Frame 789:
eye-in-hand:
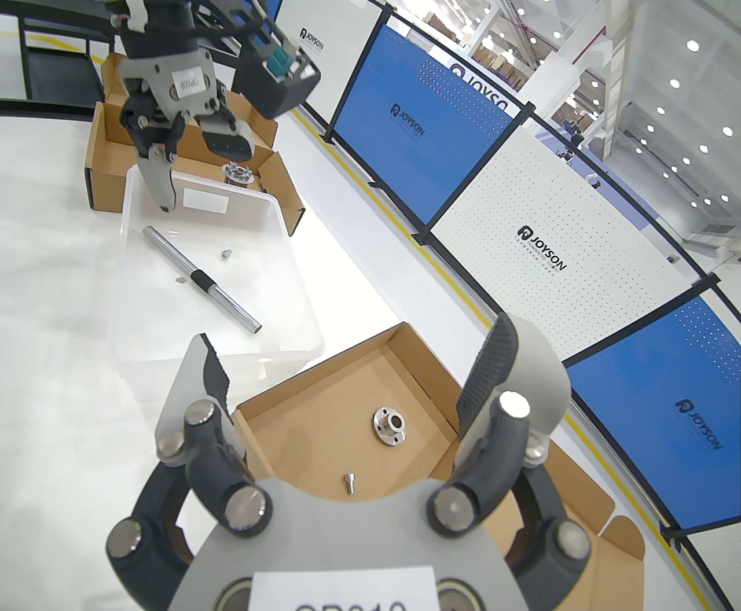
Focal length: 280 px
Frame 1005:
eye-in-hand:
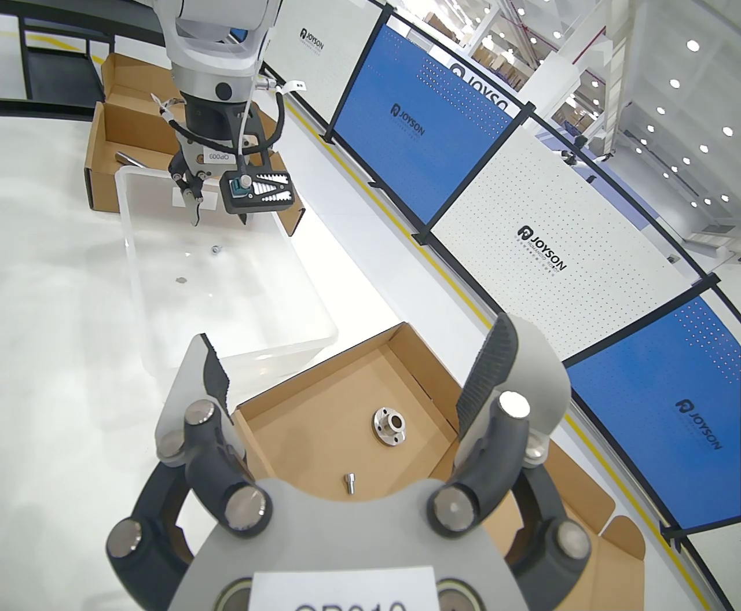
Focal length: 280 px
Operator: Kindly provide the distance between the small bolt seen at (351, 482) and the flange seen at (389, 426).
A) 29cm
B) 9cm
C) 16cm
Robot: B)
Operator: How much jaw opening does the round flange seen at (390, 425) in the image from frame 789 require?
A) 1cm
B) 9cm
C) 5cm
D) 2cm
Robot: C)
